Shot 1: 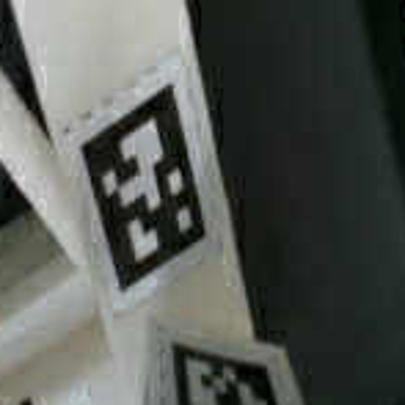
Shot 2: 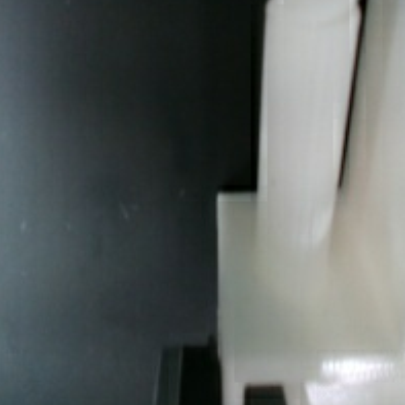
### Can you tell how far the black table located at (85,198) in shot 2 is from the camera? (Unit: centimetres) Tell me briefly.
It's roughly 8 cm from the lens.

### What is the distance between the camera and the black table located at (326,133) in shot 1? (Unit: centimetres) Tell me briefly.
Roughly 20 cm.

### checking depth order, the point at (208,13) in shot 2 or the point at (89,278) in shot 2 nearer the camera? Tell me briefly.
The point at (208,13) in shot 2 is the nearer one.

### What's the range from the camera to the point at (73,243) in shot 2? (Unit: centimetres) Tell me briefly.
About 9 cm.

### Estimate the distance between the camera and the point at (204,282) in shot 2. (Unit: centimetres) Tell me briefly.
That's 9 cm.

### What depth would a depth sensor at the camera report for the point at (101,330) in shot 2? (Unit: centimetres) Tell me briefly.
The point at (101,330) in shot 2 sits about 10 cm away.

